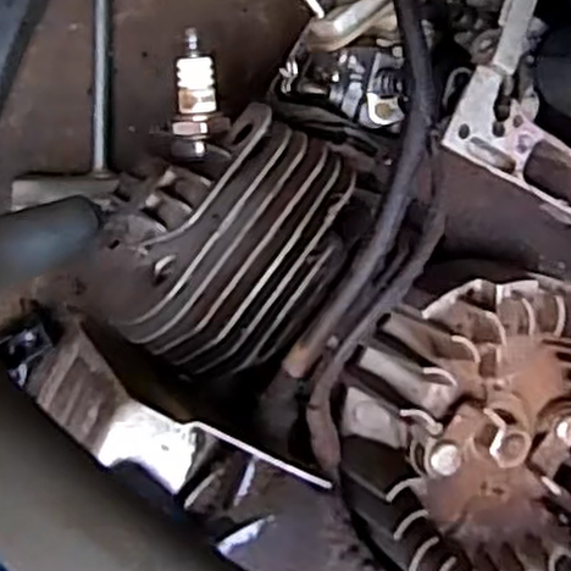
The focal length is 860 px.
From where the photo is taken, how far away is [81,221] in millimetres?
311

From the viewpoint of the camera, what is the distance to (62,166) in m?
0.380

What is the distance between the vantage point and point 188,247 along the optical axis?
23.8 centimetres

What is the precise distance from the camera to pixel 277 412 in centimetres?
23.8

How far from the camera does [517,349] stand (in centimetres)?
25.2

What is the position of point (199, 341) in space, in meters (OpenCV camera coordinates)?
(-0.024, 0.014, 0.240)

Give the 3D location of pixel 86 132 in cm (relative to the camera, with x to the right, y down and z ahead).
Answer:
(-9.2, -7.0, 38.5)

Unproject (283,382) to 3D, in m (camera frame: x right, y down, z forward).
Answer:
(-0.001, 0.025, 0.240)

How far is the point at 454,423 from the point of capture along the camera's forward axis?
0.256 metres

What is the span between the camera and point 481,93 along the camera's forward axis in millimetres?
245

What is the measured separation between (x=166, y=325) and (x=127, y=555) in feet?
0.309

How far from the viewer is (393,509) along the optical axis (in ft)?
0.793

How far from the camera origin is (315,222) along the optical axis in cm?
24.8

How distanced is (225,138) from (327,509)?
106 millimetres

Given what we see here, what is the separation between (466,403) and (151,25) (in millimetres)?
235
